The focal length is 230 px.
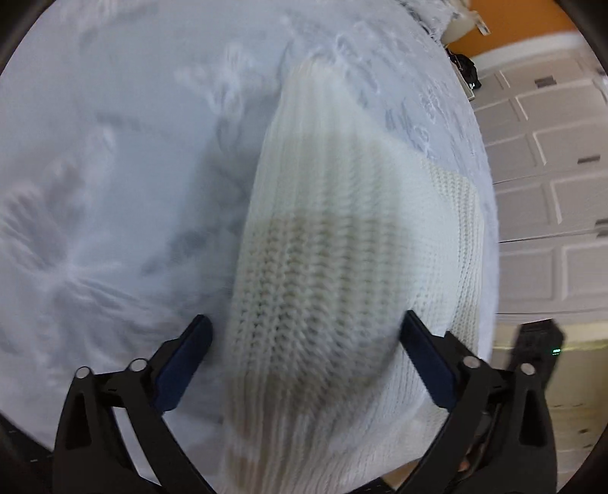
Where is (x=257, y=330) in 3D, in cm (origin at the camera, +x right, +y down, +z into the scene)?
(-1.8, 3.4, 8.9)

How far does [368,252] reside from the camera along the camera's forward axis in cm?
9.4

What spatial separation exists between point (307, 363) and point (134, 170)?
0.122 m

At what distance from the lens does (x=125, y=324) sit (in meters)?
0.083

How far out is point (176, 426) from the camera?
8.5cm

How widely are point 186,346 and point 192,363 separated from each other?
0.035 ft

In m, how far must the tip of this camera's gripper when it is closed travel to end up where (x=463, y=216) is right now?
0.164

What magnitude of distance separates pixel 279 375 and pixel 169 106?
150mm

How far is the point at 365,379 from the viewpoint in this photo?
93 millimetres

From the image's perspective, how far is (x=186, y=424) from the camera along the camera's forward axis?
0.089 meters

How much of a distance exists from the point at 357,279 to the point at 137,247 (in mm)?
101

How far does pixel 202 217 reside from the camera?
0.110 metres

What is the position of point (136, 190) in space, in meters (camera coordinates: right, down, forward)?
(-0.081, -0.027, 0.091)

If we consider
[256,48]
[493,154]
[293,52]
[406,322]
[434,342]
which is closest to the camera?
[434,342]

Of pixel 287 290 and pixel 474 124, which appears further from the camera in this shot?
pixel 474 124

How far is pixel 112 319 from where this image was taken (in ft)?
0.259

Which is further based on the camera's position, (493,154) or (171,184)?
(493,154)

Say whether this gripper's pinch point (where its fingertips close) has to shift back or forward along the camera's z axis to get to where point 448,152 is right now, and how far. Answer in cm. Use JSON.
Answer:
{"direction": "forward", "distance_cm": 19.8}

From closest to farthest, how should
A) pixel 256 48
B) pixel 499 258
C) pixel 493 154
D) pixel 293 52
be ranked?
pixel 256 48 → pixel 293 52 → pixel 499 258 → pixel 493 154

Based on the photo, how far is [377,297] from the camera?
0.094m

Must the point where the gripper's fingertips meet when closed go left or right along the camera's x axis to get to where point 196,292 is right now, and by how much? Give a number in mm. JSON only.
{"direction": "left", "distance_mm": 52}

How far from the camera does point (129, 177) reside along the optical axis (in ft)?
0.291

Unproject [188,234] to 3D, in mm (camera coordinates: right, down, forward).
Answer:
(-56, -6, 105)

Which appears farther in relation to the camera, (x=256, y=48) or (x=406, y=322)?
(x=256, y=48)

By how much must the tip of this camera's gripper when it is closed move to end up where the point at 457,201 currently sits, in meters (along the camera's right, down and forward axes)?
(0.140, -0.075, 0.045)

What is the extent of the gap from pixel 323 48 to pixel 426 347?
0.268 meters

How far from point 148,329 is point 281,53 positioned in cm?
22.0
